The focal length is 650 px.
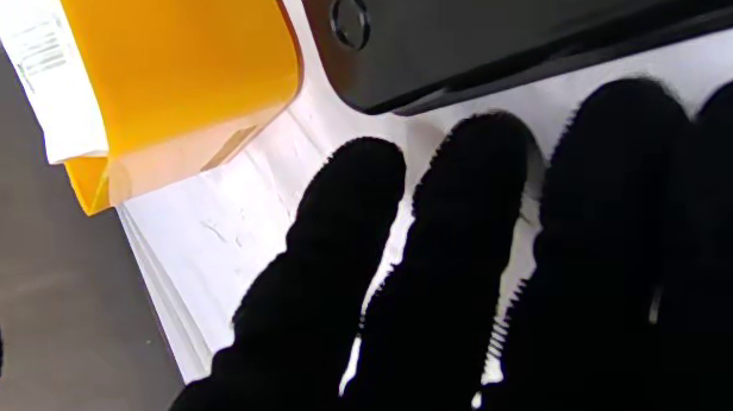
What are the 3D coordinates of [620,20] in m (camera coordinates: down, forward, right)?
(-0.026, 0.094, 0.035)

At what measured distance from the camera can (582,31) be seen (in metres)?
0.099

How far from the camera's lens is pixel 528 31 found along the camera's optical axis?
0.352 ft

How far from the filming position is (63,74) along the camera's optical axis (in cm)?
21.5

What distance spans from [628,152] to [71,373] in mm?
477

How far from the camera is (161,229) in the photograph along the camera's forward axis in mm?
401

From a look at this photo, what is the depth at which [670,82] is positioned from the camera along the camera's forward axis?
11.0 cm

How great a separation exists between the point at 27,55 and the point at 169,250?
0.201 m

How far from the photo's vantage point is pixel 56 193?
0.506 meters

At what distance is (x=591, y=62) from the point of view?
109 millimetres

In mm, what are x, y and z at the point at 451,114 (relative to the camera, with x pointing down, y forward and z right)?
(-20, 145, 18)

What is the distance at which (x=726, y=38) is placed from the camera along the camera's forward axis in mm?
97

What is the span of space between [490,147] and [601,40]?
0.108ft

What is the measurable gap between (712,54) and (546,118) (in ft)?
0.113

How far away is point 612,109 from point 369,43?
5.8 centimetres

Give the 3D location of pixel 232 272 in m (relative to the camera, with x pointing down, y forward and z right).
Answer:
(0.032, 0.308, -0.065)

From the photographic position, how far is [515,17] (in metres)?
0.108
